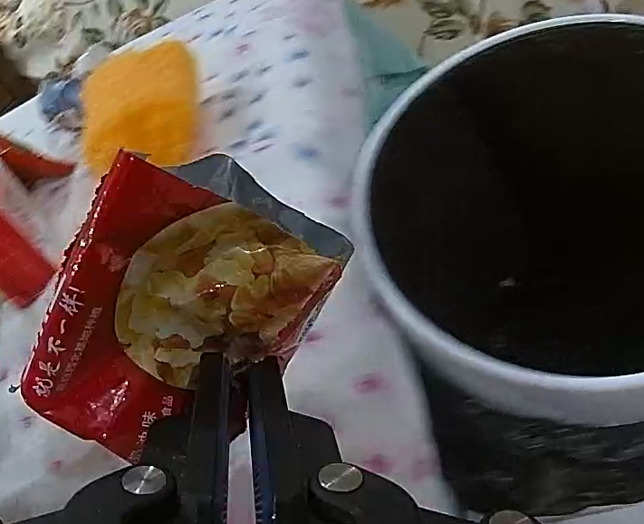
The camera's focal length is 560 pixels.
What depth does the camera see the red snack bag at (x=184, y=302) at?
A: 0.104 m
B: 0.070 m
A: 0.104 m

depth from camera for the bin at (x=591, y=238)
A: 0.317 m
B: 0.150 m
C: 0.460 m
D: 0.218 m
A: 0.317 m

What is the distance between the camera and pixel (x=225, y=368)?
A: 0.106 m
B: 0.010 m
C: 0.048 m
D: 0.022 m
A: 0.106 m

